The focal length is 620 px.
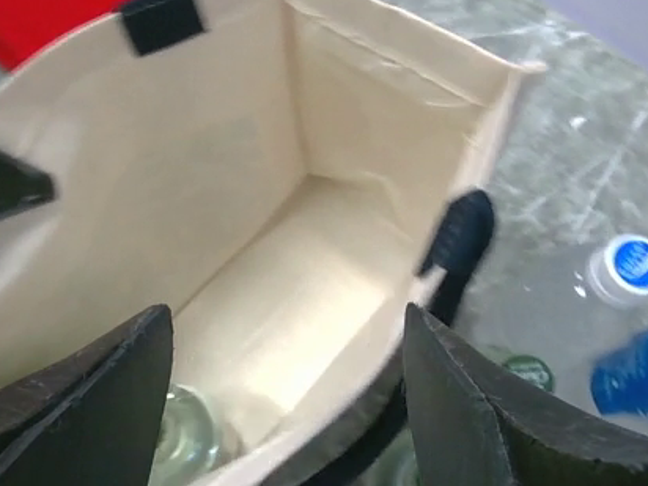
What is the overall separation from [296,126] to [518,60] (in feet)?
0.868

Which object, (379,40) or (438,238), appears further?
(379,40)

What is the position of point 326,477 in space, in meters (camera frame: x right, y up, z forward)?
(0.001, -0.123, 0.325)

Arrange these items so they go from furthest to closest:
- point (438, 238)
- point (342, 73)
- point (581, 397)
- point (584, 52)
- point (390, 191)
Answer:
point (584, 52)
point (390, 191)
point (581, 397)
point (342, 73)
point (438, 238)

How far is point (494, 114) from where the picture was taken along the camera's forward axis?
0.270 m

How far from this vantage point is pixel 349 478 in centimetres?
33.3

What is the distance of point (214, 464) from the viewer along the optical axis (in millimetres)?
357

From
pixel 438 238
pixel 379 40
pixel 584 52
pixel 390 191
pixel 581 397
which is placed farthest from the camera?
pixel 584 52

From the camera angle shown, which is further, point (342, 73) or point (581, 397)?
point (581, 397)

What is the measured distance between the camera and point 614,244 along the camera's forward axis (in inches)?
11.70

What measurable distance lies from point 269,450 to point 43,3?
0.494m

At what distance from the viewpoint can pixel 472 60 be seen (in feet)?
0.890

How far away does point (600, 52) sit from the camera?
1.939 ft

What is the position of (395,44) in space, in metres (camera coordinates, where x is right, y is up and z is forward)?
(0.034, 0.093, 0.292)

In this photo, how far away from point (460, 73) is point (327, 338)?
0.261 meters

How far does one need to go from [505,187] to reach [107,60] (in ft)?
1.169

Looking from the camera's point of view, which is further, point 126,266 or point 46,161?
point 126,266

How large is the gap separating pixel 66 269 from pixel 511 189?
36.9cm

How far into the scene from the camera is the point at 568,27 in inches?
23.66

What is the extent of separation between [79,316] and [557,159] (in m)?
0.414

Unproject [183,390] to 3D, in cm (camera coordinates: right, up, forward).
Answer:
(-8.5, -8.9, 37.0)

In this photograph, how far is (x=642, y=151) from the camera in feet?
1.814

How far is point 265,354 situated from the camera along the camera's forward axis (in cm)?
48.0
